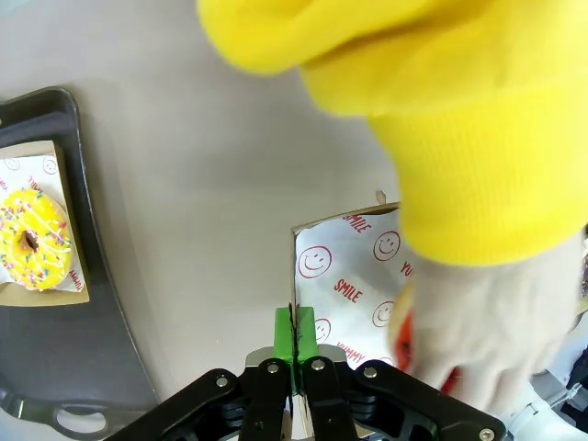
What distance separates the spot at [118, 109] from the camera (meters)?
0.243 meters
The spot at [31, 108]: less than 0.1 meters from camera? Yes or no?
No
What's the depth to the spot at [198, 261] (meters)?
0.295 meters
